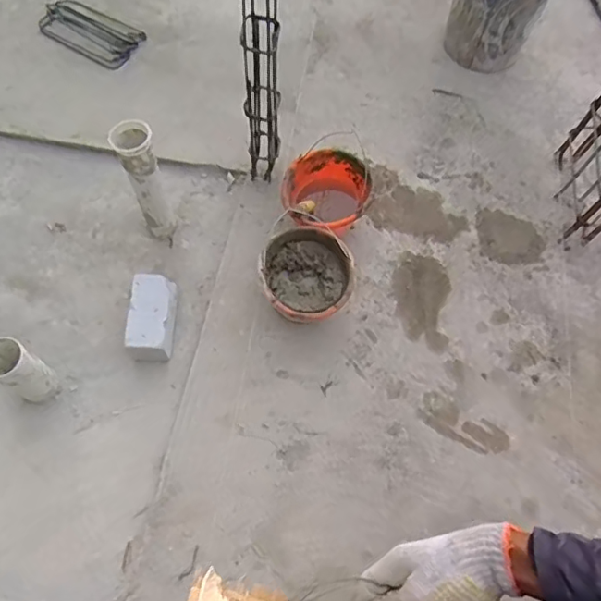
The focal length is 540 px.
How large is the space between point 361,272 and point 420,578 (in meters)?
1.05

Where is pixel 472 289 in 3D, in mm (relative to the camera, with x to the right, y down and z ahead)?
(455, -28, 1435)

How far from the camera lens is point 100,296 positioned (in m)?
1.43

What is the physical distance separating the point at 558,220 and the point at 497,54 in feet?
2.03

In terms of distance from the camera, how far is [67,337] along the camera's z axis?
137.5 cm

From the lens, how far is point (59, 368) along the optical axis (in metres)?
1.34

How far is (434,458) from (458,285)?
45.4 cm

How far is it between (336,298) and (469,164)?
0.67 metres

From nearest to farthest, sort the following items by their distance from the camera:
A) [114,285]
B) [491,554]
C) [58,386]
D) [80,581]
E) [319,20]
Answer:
[491,554] → [80,581] → [58,386] → [114,285] → [319,20]

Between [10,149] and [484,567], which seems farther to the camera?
[10,149]

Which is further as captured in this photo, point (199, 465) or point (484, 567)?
point (199, 465)

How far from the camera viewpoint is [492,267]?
4.833ft

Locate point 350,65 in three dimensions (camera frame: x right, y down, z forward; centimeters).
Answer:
(16.3, -76.1, 175.0)

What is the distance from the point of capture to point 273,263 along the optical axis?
1.35 metres

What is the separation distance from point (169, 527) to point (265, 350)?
45.2 cm

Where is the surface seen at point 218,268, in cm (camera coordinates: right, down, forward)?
(-22.1, -8.6, 145.9)

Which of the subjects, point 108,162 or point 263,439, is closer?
point 263,439

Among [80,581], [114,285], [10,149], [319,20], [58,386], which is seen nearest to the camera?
[80,581]

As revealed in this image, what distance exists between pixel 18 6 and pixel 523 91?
171.0 cm

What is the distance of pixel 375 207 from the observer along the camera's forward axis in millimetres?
1555

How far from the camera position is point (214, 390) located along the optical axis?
130.7cm

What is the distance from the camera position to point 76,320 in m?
1.39

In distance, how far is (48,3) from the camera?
1839 mm
